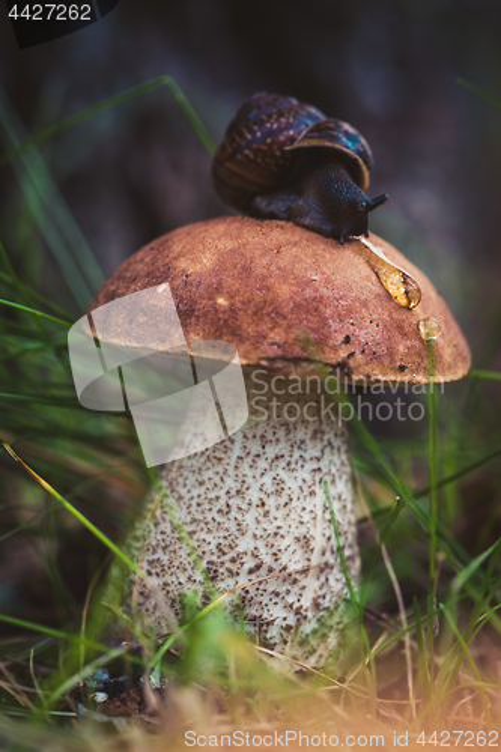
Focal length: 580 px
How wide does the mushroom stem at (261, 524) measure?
Maybe 0.050 meters.
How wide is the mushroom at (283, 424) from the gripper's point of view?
I'd estimate 0.086 meters.
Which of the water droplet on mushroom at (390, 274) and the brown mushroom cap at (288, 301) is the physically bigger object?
The brown mushroom cap is the bigger object.
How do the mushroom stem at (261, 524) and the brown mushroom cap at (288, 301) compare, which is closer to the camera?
The nearer one is the brown mushroom cap.
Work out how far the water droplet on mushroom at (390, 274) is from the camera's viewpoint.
Roughly 0.130 meters.
